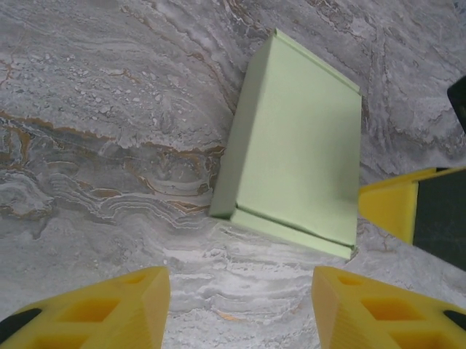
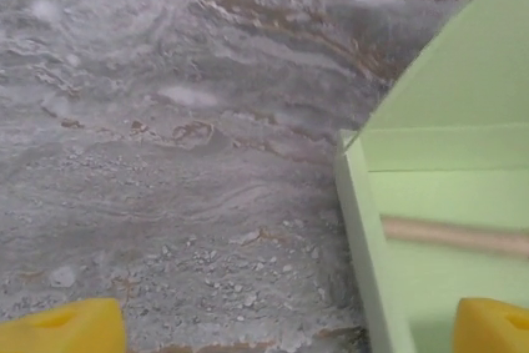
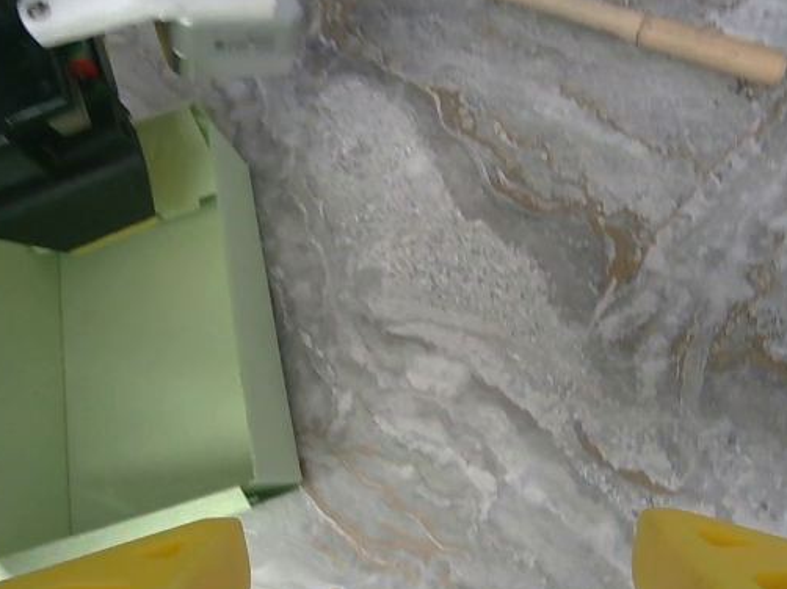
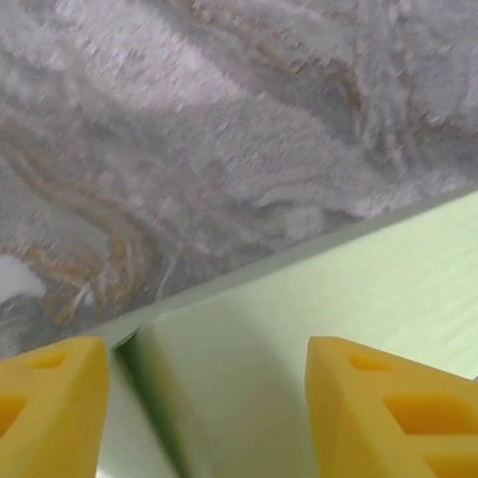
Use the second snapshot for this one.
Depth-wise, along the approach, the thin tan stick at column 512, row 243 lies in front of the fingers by 0.128m.
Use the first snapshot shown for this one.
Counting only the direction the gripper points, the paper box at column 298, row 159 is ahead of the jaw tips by 0.120m.
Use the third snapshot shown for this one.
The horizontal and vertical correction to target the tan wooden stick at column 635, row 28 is 0.085m right and 0.070m up.
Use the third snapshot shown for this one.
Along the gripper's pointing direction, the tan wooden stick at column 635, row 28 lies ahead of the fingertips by 0.211m.
